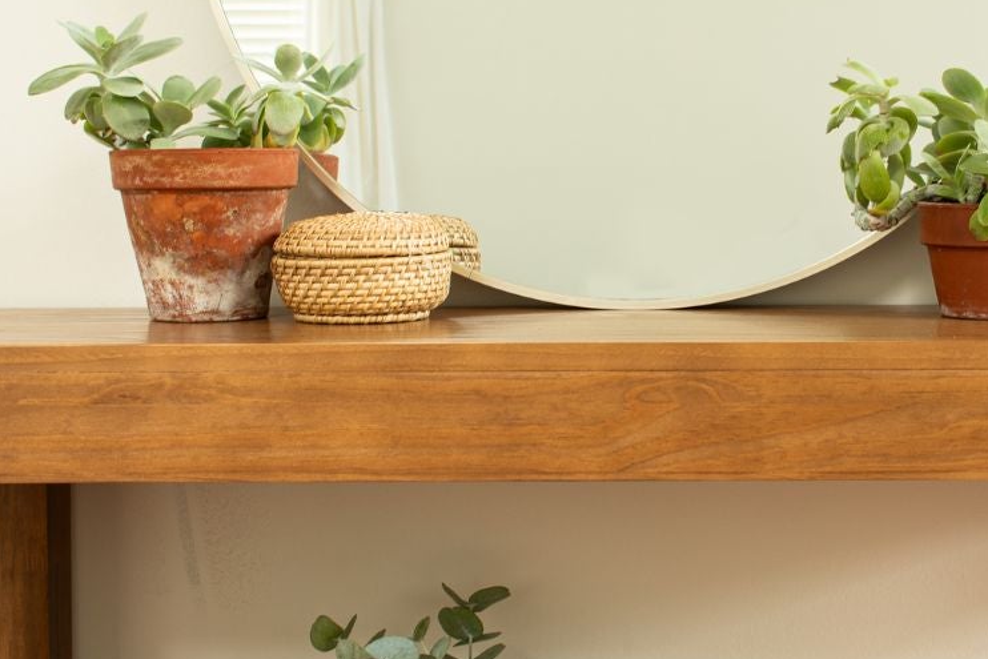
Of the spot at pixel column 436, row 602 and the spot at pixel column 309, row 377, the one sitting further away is the spot at pixel column 436, row 602.
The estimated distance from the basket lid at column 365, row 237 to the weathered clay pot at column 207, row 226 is 0.11 m.
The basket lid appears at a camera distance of 1.44 m.
